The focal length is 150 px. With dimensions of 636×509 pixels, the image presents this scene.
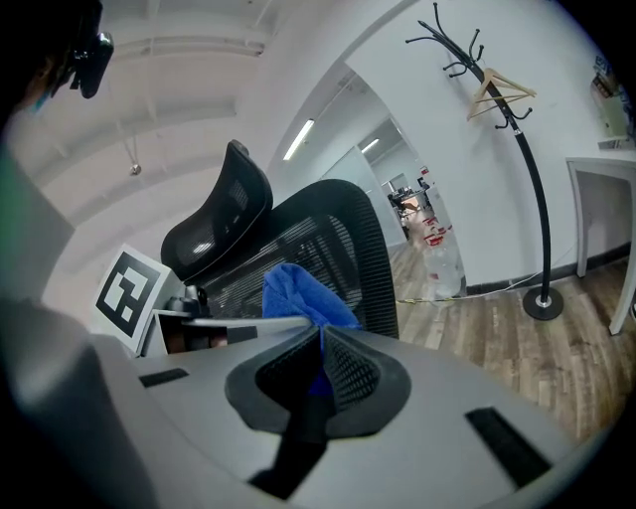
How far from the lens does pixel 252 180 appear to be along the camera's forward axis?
0.542 ft

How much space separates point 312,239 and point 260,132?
7.572ft

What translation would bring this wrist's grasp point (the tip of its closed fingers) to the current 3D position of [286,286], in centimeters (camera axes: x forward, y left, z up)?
(4.0, 2.8, 2.0)

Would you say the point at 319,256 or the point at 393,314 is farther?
the point at 319,256

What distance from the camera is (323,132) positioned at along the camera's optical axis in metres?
2.823

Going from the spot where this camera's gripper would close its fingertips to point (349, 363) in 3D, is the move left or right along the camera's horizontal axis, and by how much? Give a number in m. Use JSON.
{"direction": "right", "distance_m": 0.022}

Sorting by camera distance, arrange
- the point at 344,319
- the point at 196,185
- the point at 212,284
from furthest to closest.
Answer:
the point at 196,185
the point at 212,284
the point at 344,319

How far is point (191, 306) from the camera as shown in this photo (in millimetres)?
120

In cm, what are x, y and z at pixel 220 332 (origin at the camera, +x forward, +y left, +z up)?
(10.3, 8.5, -6.6)

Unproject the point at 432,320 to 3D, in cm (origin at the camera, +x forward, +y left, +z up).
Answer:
(93.5, -84.1, -50.9)

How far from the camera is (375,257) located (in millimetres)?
155

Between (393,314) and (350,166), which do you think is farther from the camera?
(350,166)

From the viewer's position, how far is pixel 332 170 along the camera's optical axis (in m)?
3.370

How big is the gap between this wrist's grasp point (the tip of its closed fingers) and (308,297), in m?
0.038

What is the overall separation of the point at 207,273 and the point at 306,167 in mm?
4099

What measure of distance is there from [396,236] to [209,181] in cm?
471.3

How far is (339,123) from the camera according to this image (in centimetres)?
257.1

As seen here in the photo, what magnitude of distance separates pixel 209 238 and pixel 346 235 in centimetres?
26.5

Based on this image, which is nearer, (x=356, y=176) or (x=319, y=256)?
(x=319, y=256)

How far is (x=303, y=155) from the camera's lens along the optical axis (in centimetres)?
331.4

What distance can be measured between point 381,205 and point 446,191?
233.7cm

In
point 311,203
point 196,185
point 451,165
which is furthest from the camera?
point 196,185

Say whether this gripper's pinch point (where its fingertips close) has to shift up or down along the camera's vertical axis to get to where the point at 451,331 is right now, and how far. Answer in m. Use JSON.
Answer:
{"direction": "down", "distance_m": 0.467}

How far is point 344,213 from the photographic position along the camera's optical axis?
0.567ft

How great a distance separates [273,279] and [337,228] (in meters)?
0.097

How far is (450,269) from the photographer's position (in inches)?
38.94

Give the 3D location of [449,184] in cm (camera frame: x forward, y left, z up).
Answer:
(74.3, -82.0, 44.5)
